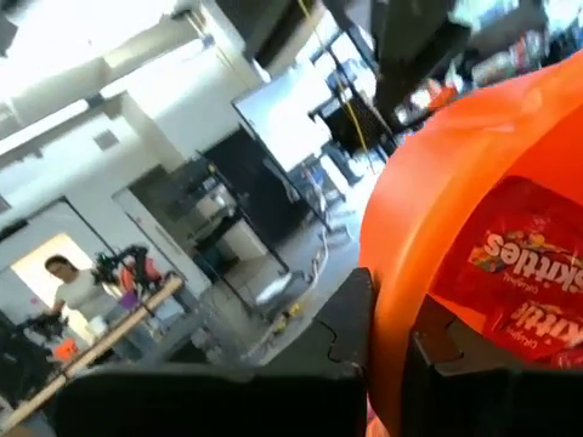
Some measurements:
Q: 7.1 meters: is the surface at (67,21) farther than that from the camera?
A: Nope
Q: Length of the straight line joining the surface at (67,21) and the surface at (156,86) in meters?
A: 0.98 meters
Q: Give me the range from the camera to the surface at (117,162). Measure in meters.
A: 3.81 meters
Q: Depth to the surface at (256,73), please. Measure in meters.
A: 4.10 meters
